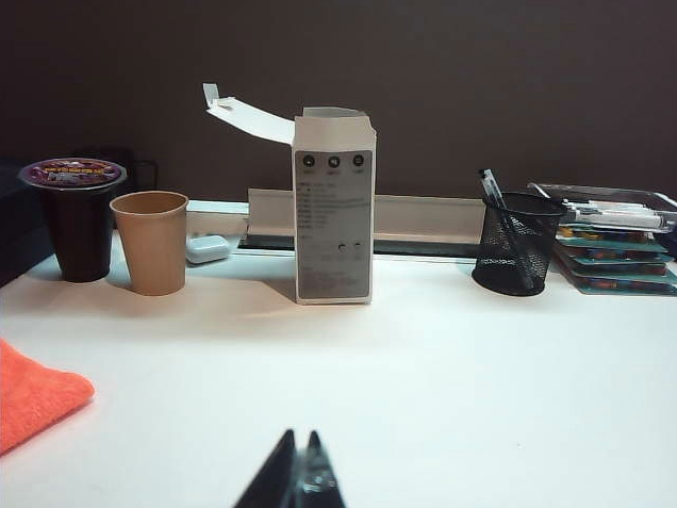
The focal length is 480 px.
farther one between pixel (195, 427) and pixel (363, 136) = pixel (363, 136)
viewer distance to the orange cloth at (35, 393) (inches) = 13.5
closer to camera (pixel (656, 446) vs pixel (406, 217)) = pixel (656, 446)
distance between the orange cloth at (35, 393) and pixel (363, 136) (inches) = 12.8
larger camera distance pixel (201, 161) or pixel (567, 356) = pixel (201, 161)
